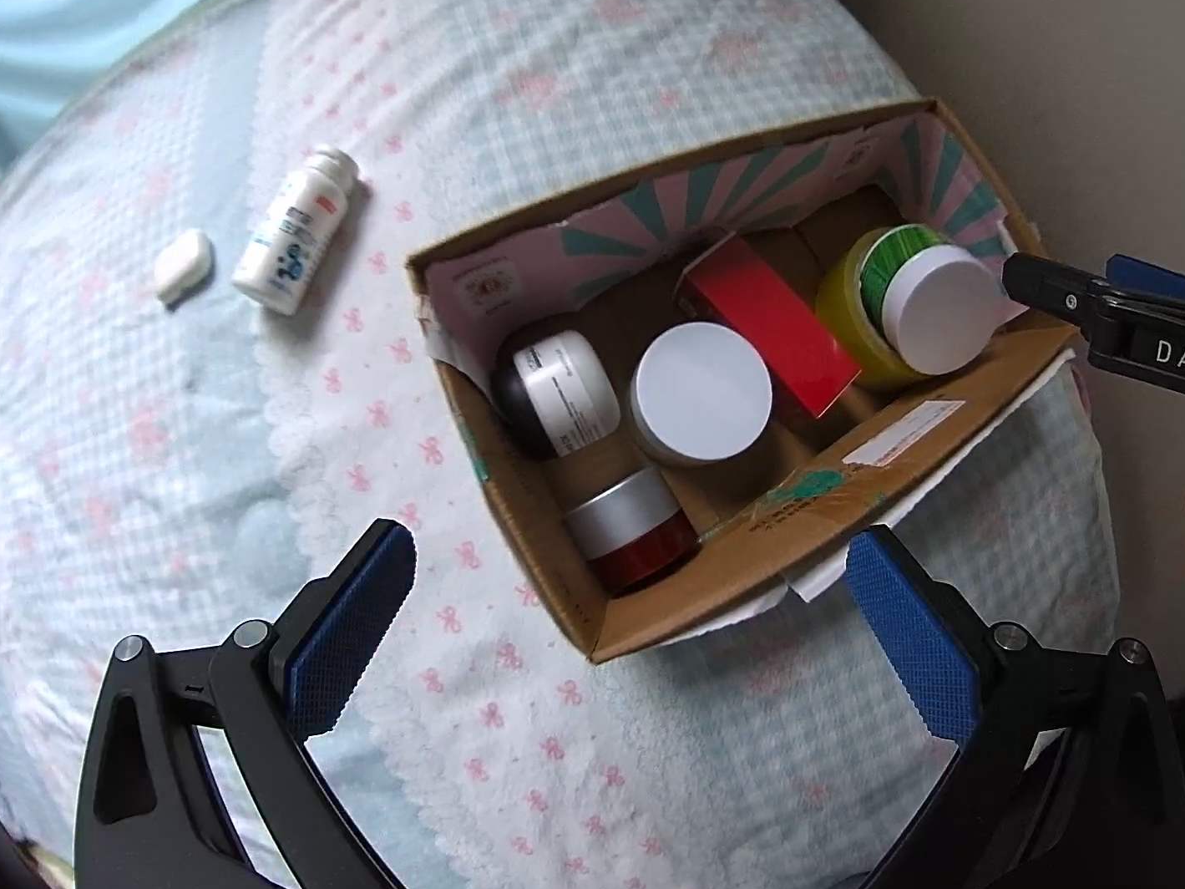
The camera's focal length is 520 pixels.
**Question:** To keep the white pill bottle at x=282, y=255 in view, which half of the photo should you cover, the left or right?
**Answer:** Right.

**Question:** Looking at a transparency of this image from its reverse side, is the white pill bottle at x=282, y=255 to the right or left?
**Answer:** Right.

